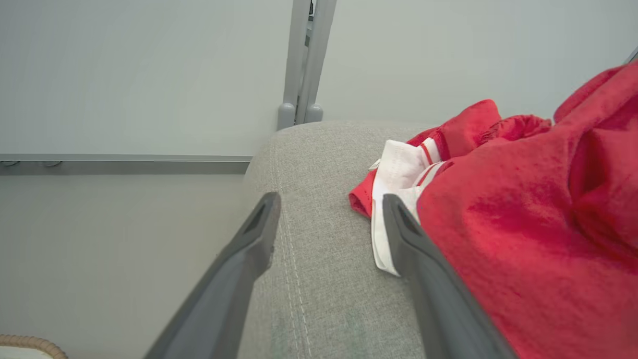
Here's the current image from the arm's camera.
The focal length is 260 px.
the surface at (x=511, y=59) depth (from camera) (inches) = 26
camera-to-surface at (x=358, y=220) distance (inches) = 9
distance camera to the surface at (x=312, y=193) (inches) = 10
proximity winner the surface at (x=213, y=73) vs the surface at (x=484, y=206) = surface at (x=484, y=206)
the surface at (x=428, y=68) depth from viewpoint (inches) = 25
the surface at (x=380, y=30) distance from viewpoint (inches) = 22
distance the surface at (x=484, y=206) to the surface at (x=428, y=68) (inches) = 24
